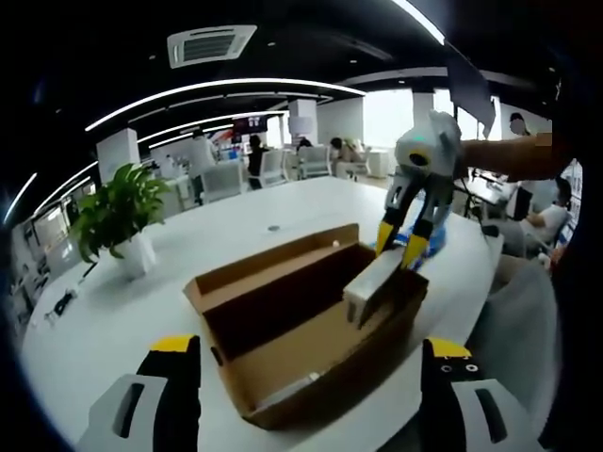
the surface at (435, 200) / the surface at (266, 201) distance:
32 inches
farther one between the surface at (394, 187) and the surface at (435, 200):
The surface at (394, 187)
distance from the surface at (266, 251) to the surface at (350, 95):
238 inches
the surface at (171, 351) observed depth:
3 inches
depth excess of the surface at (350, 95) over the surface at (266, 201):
138 inches
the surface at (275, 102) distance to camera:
205 inches
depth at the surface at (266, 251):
17 inches
